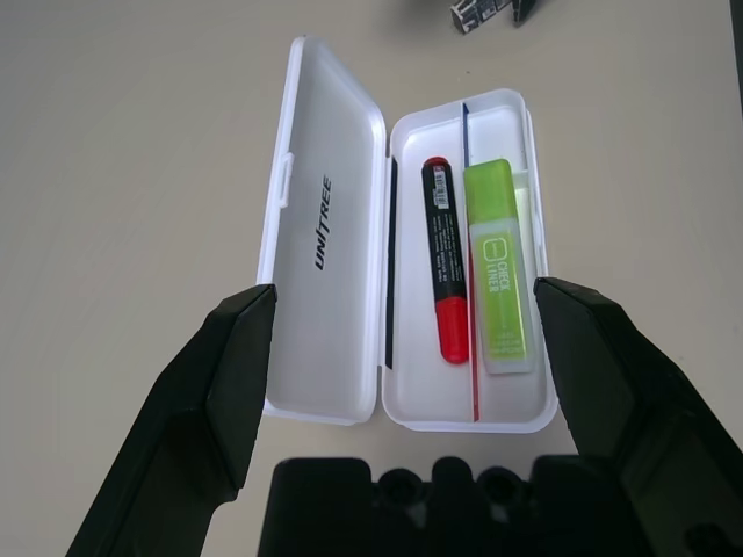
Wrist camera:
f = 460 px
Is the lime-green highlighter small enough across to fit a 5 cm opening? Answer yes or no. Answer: Yes.
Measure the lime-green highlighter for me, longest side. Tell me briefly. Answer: A ruler laid along the lime-green highlighter would read about 11.1 cm.
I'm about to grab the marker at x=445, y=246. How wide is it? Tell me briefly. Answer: From the image, the width of the marker at x=445, y=246 is estimated at 1.6 cm.
